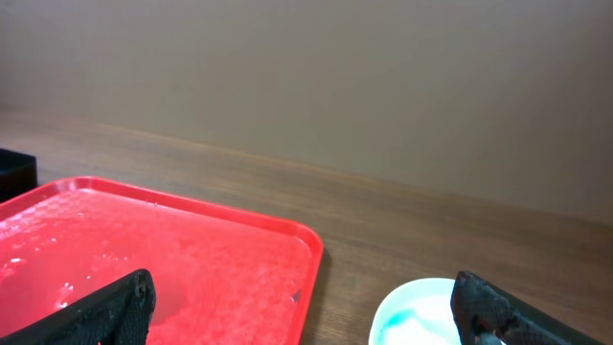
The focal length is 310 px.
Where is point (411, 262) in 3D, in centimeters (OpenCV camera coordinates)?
(14.0, 11.8, 40.2)

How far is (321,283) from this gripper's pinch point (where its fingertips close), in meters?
0.274

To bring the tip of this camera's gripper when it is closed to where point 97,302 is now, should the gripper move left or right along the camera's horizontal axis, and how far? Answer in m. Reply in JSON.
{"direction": "left", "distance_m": 0.047}

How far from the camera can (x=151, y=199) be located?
0.452m

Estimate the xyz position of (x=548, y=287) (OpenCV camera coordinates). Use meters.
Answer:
(0.306, 0.146, 0.385)

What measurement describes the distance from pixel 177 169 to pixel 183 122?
16.0cm

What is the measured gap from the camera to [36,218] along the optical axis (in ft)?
1.282

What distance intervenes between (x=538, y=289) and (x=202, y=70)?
0.651 metres

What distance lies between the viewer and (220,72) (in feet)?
2.013

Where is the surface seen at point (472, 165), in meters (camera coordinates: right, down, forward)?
(0.309, -0.011, 0.565)

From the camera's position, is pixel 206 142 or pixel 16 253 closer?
pixel 16 253

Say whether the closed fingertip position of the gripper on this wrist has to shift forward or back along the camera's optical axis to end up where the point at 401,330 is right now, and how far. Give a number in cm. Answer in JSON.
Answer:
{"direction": "forward", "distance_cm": 19.5}

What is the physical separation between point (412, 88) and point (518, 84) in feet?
0.536

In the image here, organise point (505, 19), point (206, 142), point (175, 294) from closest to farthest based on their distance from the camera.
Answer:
point (175, 294), point (505, 19), point (206, 142)

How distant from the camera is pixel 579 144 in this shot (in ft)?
1.663

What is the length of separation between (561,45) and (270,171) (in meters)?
0.508

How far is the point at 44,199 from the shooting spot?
429 millimetres

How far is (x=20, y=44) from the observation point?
2.320 ft

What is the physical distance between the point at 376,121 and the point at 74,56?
2.214 ft

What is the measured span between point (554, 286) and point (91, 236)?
0.578m

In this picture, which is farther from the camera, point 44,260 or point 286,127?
point 286,127

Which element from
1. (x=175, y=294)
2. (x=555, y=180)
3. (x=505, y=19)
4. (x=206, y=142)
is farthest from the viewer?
(x=206, y=142)

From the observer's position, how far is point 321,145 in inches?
24.51

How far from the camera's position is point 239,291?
324mm

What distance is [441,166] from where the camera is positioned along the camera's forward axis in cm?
58.0

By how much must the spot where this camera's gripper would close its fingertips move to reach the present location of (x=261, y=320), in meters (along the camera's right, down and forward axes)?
(-0.041, 0.108, 0.201)
